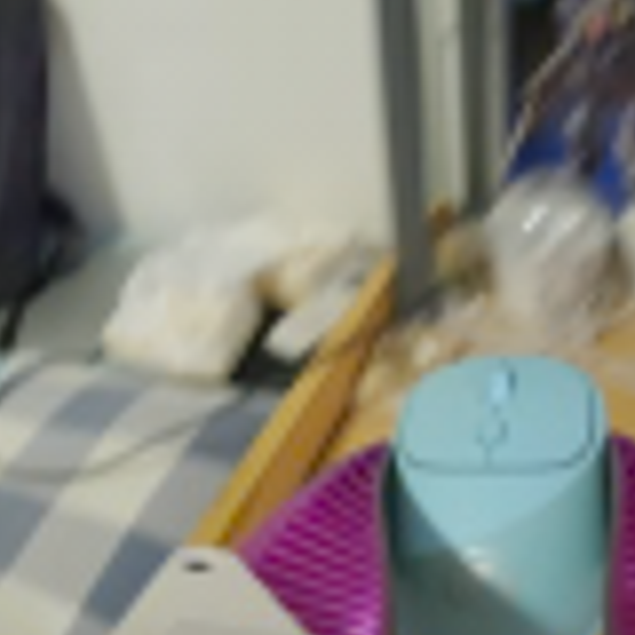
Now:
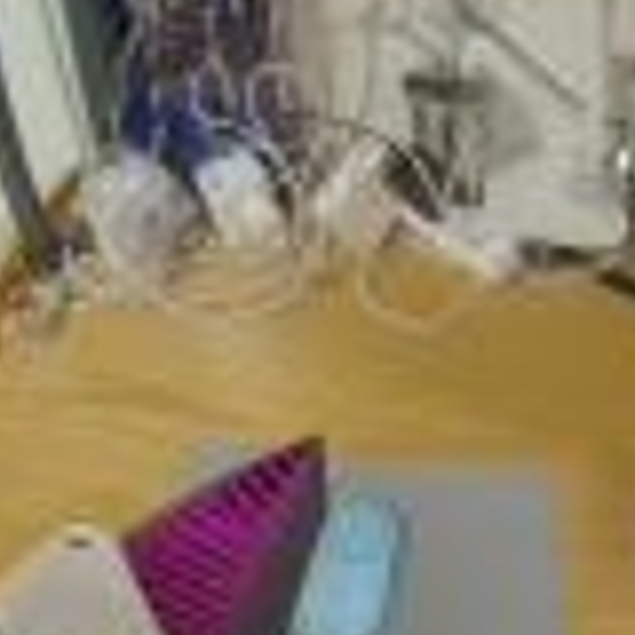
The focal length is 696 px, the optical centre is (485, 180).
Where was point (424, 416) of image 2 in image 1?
out of view
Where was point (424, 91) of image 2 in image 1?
out of view
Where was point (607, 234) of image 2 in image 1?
out of view
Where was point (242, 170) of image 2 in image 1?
out of view
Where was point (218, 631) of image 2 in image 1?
on the gripper
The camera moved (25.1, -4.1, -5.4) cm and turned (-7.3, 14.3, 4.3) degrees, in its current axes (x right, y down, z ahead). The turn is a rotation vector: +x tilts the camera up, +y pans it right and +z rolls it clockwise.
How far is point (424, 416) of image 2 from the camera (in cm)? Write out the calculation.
In image 1: out of view, so can't triangulate
Depth by eye ≈ 49.4 cm
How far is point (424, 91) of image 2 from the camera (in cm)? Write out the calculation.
In image 1: out of view, so can't triangulate
Depth by eye ≈ 63.9 cm
